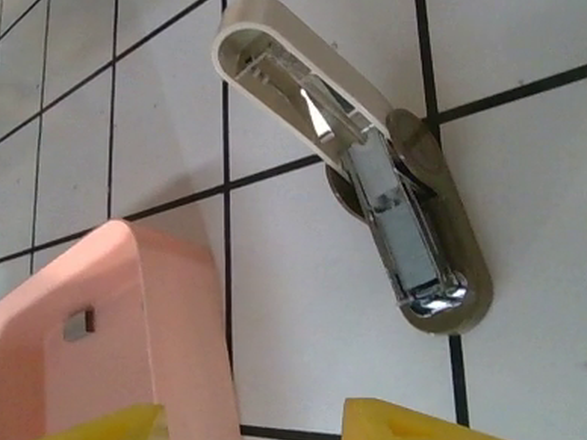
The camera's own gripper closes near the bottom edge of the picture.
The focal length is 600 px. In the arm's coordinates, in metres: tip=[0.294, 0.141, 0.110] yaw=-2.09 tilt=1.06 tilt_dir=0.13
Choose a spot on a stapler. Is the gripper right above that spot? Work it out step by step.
Stapler: at (392, 200)
Spot straight below the gripper: (529, 413)
Error right in the image ≈ -0.021 m
Error up in the image ≈ 0.061 m
Image right, in the arm's axes = (cos(yaw), sin(yaw)) = (cos(-2.09), sin(-2.09)) = (-0.496, -0.868)
Image up, in the arm's axes = (-sin(yaw), cos(yaw)) = (0.868, -0.496)
Move = error right × image right + error up × image up = -0.021 × (-0.496, -0.868) + 0.061 × (0.868, -0.496) = (0.063, -0.012) m
New position = tip + move = (0.294, 0.141) + (0.063, -0.012) = (0.357, 0.129) m
Distance to move = √(0.063² + (-0.012)²) = 0.064 m
Lined up (within 0.02 m)? 0.064 ≥ 0.02, so no
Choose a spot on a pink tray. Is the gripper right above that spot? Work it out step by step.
Pink tray: at (194, 343)
Spot straight below the gripper: (529, 413)
Error right in the image ≈ -0.113 m
Error up in the image ≈ 0.026 m
Image right, in the arm's axes = (cos(yaw), sin(yaw)) = (cos(-2.09), sin(-2.09)) = (-0.496, -0.868)
Image up, in the arm's axes = (-sin(yaw), cos(yaw)) = (0.868, -0.496)
Move = error right × image right + error up × image up = -0.113 × (-0.496, -0.868) + 0.026 × (0.868, -0.496) = (0.079, 0.085) m
New position = tip + move = (0.294, 0.141) + (0.079, 0.085) = (0.373, 0.226) m
Distance to move = √(0.079² + 0.085²) = 0.116 m
Lined up (within 0.02 m)? 0.116 ≥ 0.02, so no
